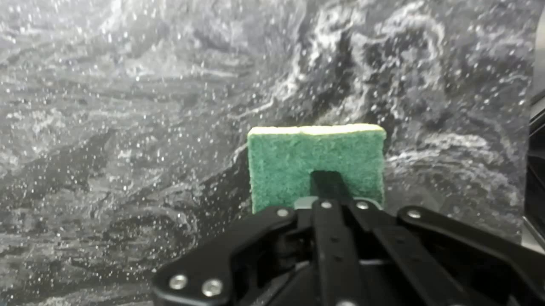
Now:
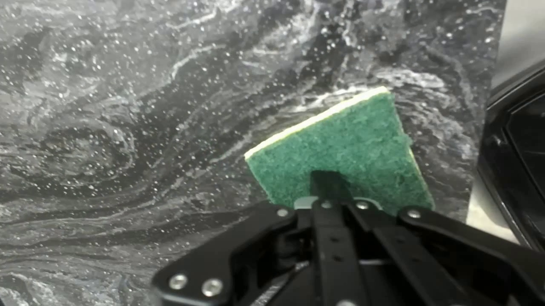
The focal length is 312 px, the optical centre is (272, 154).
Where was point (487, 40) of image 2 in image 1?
[520, 102]
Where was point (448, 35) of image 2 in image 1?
[486, 101]
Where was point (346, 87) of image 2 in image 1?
[397, 153]
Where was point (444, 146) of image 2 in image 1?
[492, 196]
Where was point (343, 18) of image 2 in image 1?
[390, 96]
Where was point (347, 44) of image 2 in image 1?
[395, 117]
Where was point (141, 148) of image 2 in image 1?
[204, 228]
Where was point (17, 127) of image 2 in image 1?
[80, 221]
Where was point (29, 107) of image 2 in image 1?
[92, 202]
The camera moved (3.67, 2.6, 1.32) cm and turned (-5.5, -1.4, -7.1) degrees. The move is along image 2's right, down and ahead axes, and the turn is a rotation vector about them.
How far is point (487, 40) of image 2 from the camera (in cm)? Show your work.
Same point in image 1: (520, 102)
Lens distortion: small
Corrected for the turn = (520, 102) rotated by (5.5, 1.4, 7.1) degrees = (544, 102)
Shift in y = 102 - 40 = 62 px
Pixels from centre = 102 - 154 = -52 px
Depth = (focal length * move down - pixels from centre * move ahead) / shift = (312 * 2.6 - (-52) * 1.32) / 62 = (811.2 - (-68.64)) / 62 = 879.84 / 62 = 14.2 cm
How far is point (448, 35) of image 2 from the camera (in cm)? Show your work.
Same point in image 1: (486, 101)
Lens distortion: small
Corrected for the turn = (486, 101) rotated by (5.5, 1.4, 7.1) degrees = (508, 97)
Shift in y = 97 - 35 = 62 px
Pixels from centre = 97 - 154 = -57 px
Depth = (focal length * move down - pixels from centre * move ahead) / shift = (312 * 2.6 - (-57) * 1.32) / 62 = (811.2 - (-75.24)) / 62 = 886.44 / 62 = 14.3 cm
